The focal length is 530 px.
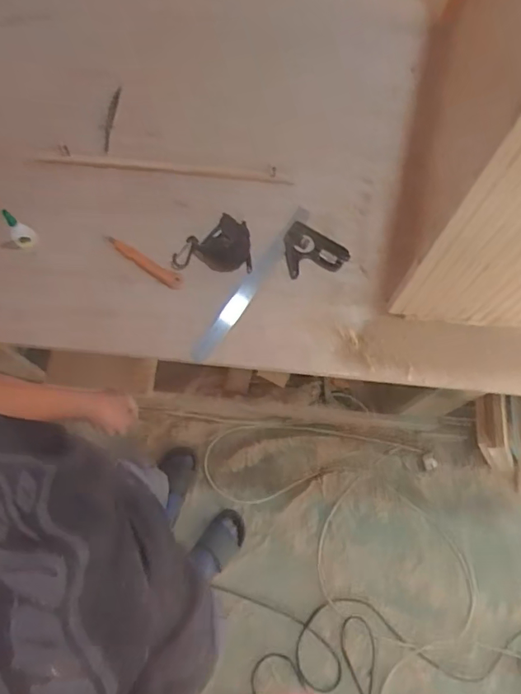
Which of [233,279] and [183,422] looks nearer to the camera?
[233,279]

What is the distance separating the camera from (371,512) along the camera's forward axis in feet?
4.890

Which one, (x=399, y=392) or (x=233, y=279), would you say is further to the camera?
(x=399, y=392)

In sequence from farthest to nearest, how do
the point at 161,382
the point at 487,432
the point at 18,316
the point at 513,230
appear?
the point at 161,382, the point at 487,432, the point at 18,316, the point at 513,230

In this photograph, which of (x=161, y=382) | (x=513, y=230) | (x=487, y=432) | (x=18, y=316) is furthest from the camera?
(x=161, y=382)

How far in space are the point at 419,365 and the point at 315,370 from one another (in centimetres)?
16.1

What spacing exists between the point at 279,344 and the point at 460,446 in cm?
97.6

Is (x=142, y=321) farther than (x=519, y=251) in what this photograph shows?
Yes

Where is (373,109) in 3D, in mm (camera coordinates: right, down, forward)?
(199, -420, 928)

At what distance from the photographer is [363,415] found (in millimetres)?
1419

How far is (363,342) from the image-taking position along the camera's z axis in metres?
0.806

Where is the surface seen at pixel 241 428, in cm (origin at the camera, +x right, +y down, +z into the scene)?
(-5.6, 24.4, 158.0)

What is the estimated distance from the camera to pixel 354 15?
1.037 m

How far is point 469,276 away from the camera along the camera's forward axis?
0.662 meters

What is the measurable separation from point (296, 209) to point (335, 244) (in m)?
0.088

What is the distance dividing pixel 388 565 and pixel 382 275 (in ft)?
3.164

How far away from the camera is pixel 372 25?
1.036 m

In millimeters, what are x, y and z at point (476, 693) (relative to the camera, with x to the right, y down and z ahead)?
(565, 905, 1372)

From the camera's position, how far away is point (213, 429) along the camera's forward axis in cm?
158.6

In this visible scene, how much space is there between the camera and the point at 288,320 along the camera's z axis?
0.807 metres

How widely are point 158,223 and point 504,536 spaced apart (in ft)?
4.297

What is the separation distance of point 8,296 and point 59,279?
80 mm

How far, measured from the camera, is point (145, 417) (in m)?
1.540
